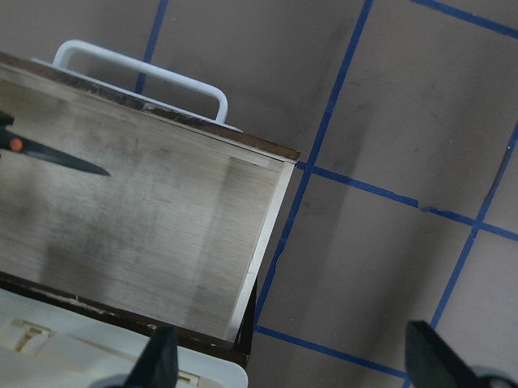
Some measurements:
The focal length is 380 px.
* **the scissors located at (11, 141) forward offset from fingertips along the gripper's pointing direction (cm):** 15.6
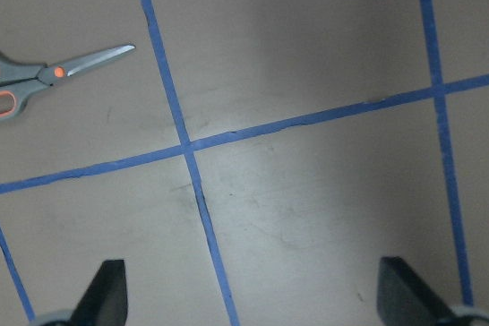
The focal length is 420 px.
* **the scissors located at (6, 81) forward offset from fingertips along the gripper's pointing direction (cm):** 26.8
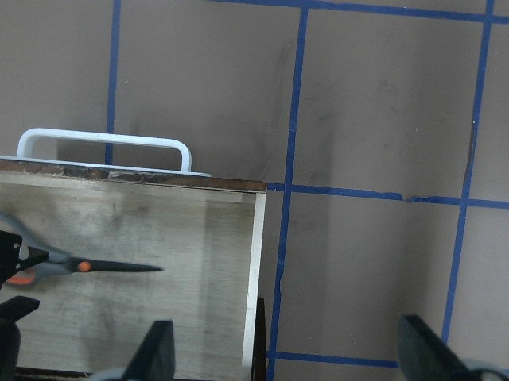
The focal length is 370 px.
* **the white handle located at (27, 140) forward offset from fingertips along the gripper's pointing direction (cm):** 20.6
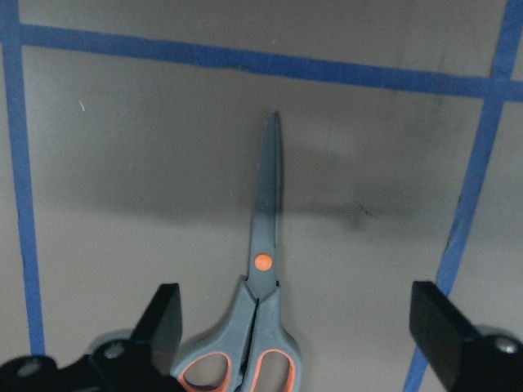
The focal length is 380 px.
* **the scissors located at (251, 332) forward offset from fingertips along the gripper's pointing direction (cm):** 5.3
